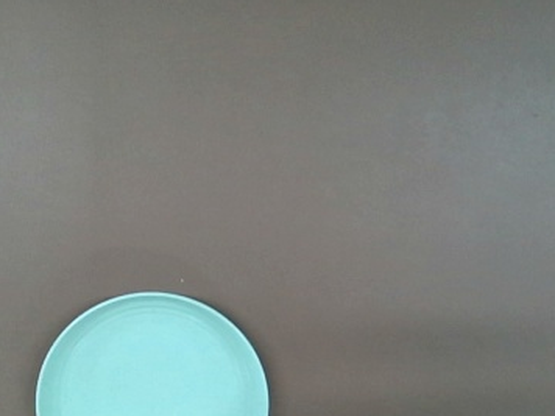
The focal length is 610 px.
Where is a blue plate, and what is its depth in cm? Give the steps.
Position in the image: (153, 396)
Edges: (36, 404), (267, 404)
Span in the image = 267 - 36 = 231 px
Actual span ≈ 19.8 cm
Depth = focal length · actual span / span in the image = 610 · 19.8 / 231 = 52.3 cm
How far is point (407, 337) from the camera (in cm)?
53.5
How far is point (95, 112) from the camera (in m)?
0.50
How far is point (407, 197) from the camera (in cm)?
51.7
